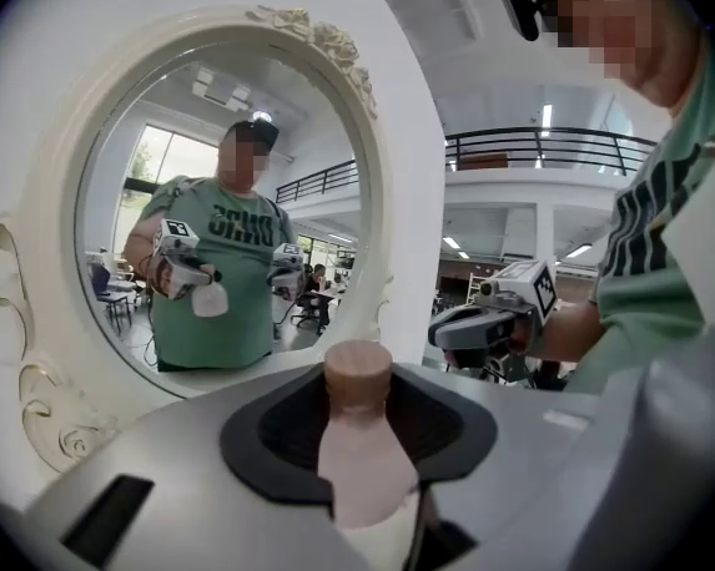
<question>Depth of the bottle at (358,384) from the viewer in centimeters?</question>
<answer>9.1cm</answer>
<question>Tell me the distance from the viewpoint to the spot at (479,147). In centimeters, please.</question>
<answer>241.0cm</answer>
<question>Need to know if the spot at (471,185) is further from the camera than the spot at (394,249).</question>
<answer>yes</answer>
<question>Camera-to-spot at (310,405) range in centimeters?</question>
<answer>8.7cm</answer>
